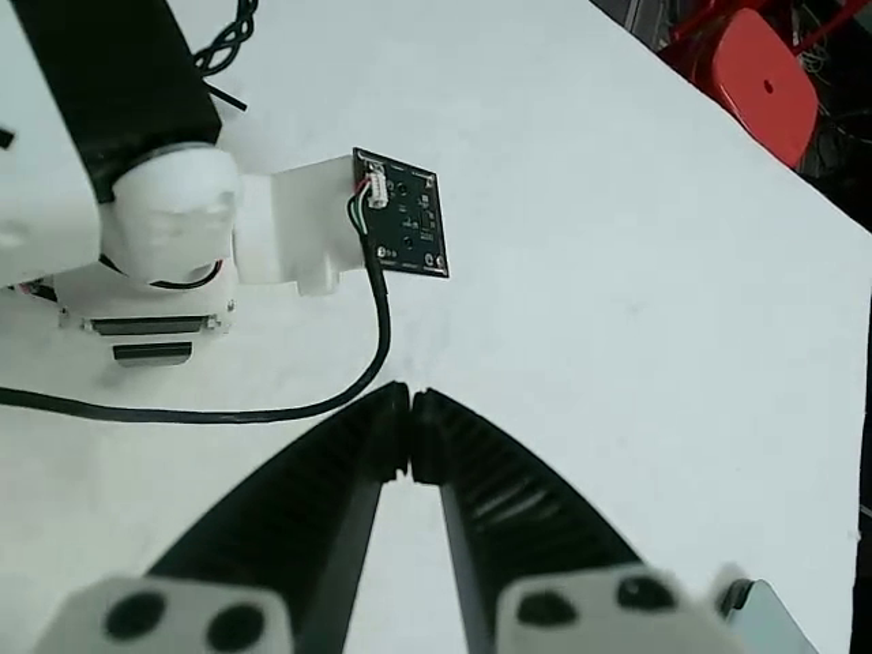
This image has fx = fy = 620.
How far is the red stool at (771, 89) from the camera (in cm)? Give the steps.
Real span: about 29.0 cm
Endpoints: (702, 28), (814, 126)
Apparent span = sqrt((814 - 702)^2 + (126 - 28)^2) = 149 px
Distance = focal length * real span / apparent span = 620 * 29.0 / 149 = 120.7 cm
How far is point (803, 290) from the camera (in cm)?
49.6
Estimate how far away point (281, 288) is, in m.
0.305
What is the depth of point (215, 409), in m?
0.282
